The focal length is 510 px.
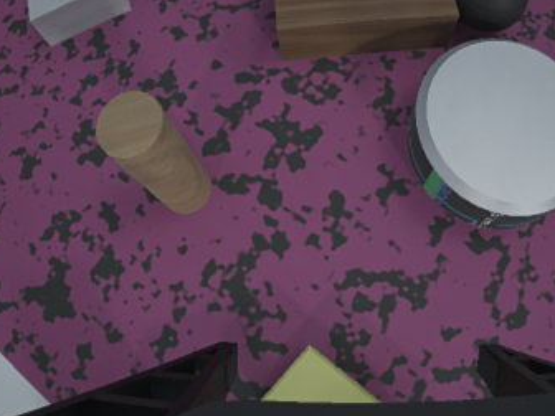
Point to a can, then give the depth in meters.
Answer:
(499, 134), 0.197 meters

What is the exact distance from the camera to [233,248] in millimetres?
232

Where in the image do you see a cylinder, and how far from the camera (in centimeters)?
(152, 151), 16.8 centimeters

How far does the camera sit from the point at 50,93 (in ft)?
0.868

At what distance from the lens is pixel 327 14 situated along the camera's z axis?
0.740 feet

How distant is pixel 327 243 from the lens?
0.750 ft

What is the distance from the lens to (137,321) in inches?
8.99

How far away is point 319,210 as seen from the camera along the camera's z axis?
233mm
